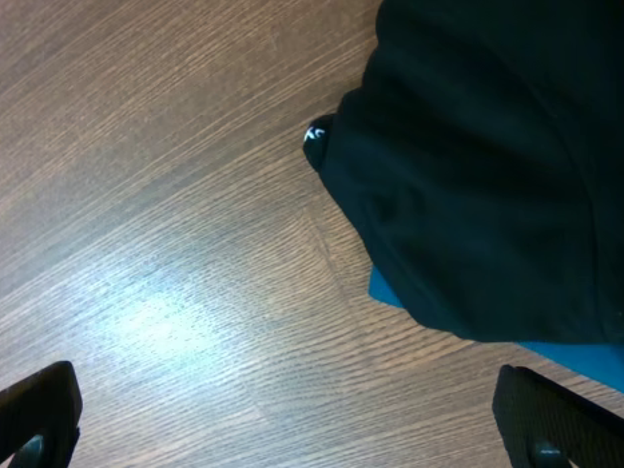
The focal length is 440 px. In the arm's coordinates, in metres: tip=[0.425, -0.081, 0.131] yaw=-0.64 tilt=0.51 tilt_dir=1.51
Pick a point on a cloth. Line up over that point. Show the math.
Cloth: pixel (601, 361)
Going straight down, the gripper lands at: (374, 292)
Offset right in the picture ≈ 0.103 m
Offset up in the picture ≈ -0.027 m
Picture right, in the arm's axes = (cos(yaw), sin(yaw)) = (cos(-0.64), sin(-0.64)) = (0.802, -0.597)
Picture up, in the arm's axes = (-sin(yaw), cos(yaw)) = (0.597, 0.802)
Move = offset right · picture right + offset up · picture up = 0.103 · (0.802, -0.597) + (-0.027) · (0.597, 0.802) = (0.066, -0.083) m
Goal = tip + move = (0.425, -0.081) + (0.066, -0.083) = (0.491, -0.164) m
Length of the move = √(0.066² + (-0.083)²) = 0.106 m
Lined up to begin with (within 0.02 m)? 0.106 ≥ 0.02, so no
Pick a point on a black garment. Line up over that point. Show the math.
Black garment: pixel (516, 158)
Going straight down, the gripper lands at: (374, 292)
Offset right in the picture ≈ 0.064 m
Offset up in the picture ≈ 0.064 m
Picture right, in the arm's axes = (cos(yaw), sin(yaw)) = (cos(-0.64), sin(-0.64)) = (0.802, -0.597)
Picture up, in the arm's axes = (-sin(yaw), cos(yaw)) = (0.597, 0.802)
Move = offset right · picture right + offset up · picture up = 0.064 · (0.802, -0.597) + 0.064 · (0.597, 0.802) = (0.090, 0.013) m
Goal = tip + move = (0.425, -0.081) + (0.090, 0.013) = (0.515, -0.068) m
Length of the move = √(0.090² + 0.013²) = 0.091 m
Lined up to begin with (within 0.02 m)? 0.091 ≥ 0.02, so no
